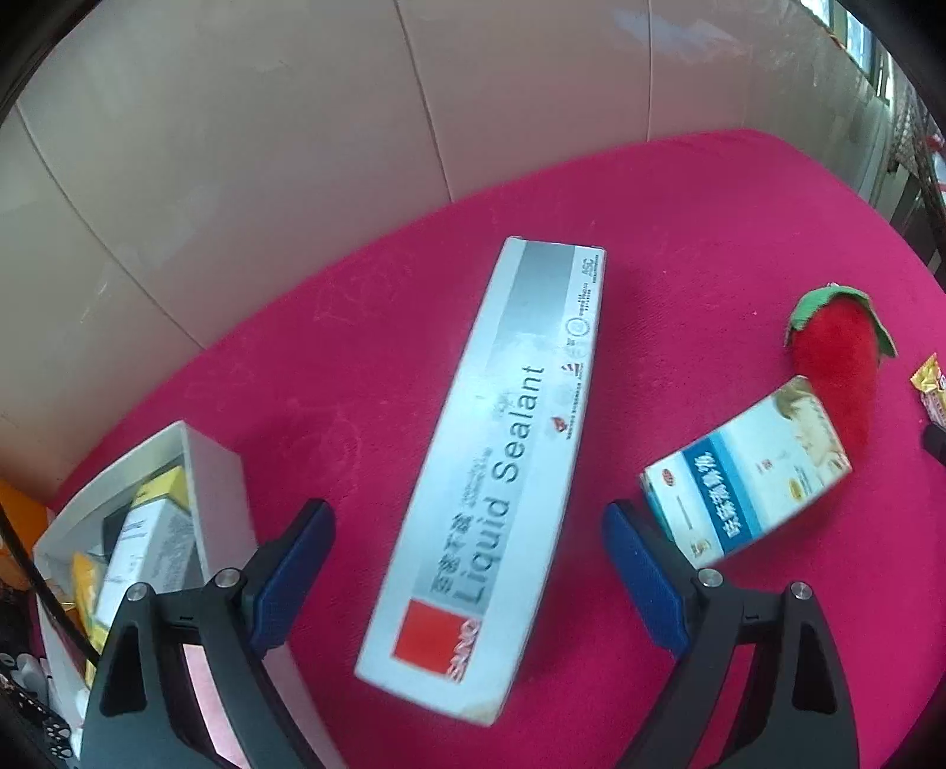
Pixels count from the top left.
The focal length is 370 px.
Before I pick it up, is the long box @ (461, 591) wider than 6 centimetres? no
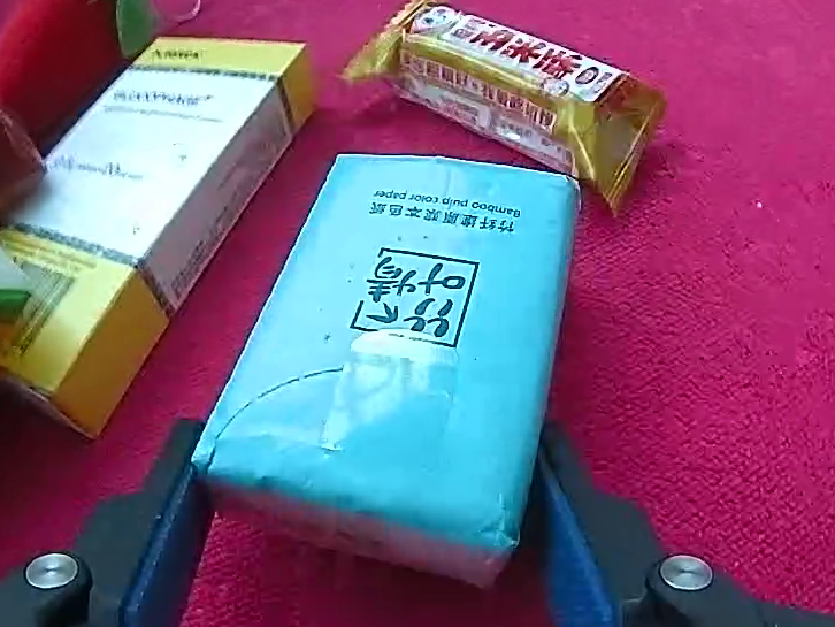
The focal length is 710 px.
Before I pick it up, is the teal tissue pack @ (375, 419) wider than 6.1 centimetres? no
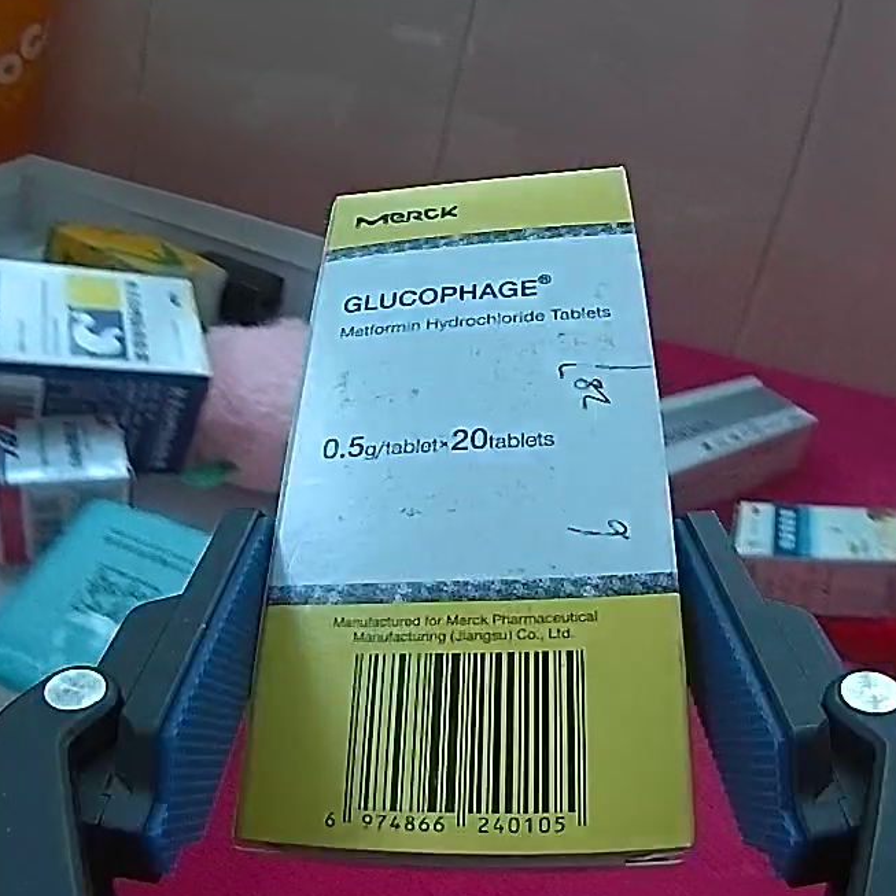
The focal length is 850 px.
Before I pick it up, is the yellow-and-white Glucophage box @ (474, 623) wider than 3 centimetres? yes
